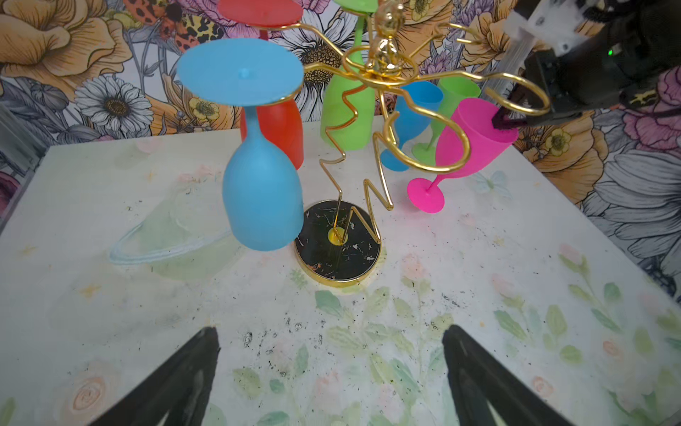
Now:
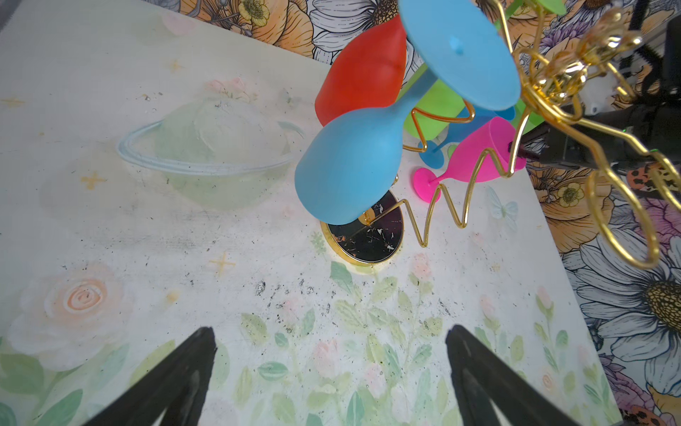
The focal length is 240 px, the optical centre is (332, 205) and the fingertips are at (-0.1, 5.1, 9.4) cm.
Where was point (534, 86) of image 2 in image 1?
[366, 70]
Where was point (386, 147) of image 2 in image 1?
[267, 168]
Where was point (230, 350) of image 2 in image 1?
[225, 411]
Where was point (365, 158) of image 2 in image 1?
[257, 185]
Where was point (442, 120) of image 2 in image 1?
[345, 125]
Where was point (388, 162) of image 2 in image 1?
[277, 179]
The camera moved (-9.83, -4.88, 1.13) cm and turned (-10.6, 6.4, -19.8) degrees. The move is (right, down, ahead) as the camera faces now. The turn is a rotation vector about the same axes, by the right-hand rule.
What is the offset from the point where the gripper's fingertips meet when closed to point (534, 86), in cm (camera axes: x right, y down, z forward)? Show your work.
Match in image 1: (366, 70)
Lens distortion: small
Corrected for the turn = (366, 70) rotated by (10.6, -6.4, 19.8) degrees = (398, 27)
Disparity in x = 398 - 534 = -136 px
Pixels from centre = 398 - 332 = 66 px
Depth = (focal length * move right - pixels from centre * move ahead) / disparity = (240 * (-9.83) - 66 * 1.13) / (-136) = (-2359.2 - 74.58) / (-136) = -2433.78 / (-136) = 17.9 cm
Right of the camera ~ 15.2 cm
Down from the camera ~ -8.3 cm
From the fingertips = (right, down, depth) - fingertips = (15.2, -8.3, 17.9) - (-0.1, 5.1, 9.4) = (15.3, -13.4, 8.5) cm
Would the fingertips close on that exact spot? no
